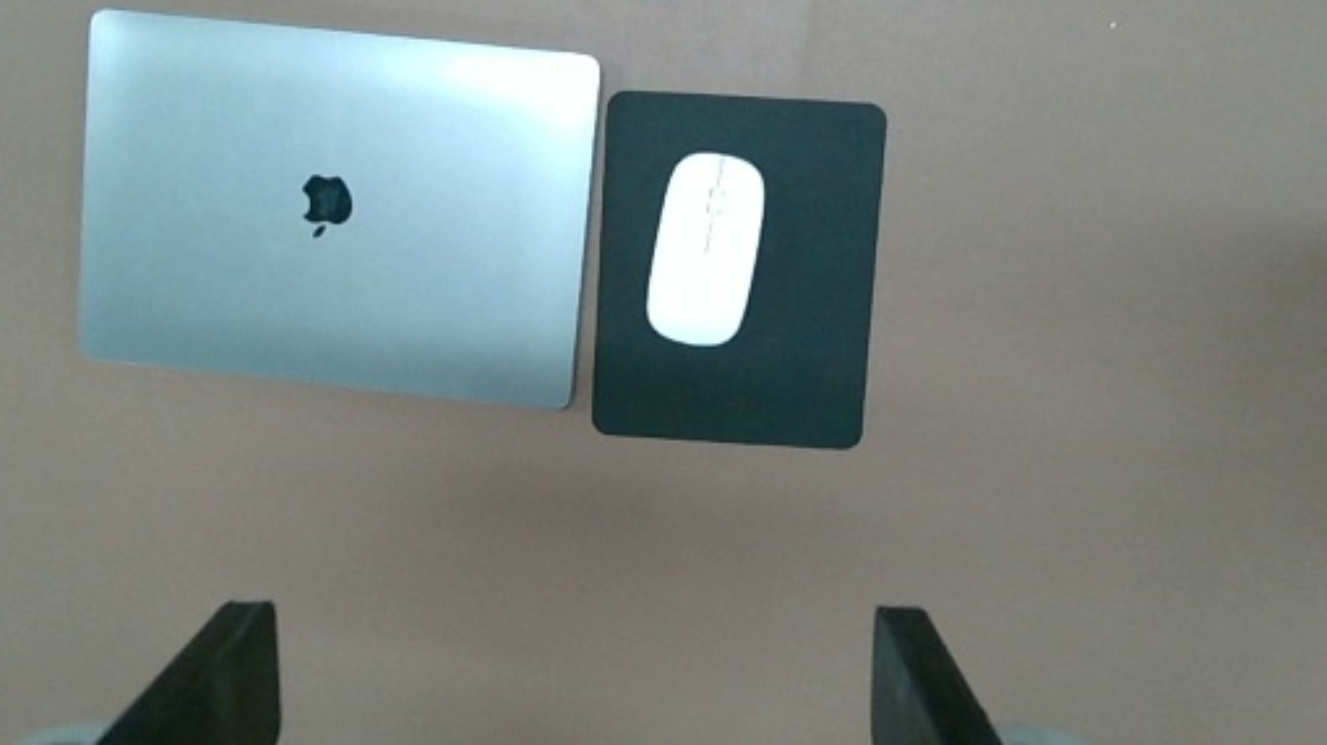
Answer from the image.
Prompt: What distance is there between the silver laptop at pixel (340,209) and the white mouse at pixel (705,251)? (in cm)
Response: 21.7 cm.

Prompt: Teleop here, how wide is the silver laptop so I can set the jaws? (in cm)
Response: 21.0 cm.

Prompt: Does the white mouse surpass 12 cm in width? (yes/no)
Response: No.

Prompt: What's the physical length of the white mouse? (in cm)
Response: 11.3 cm.

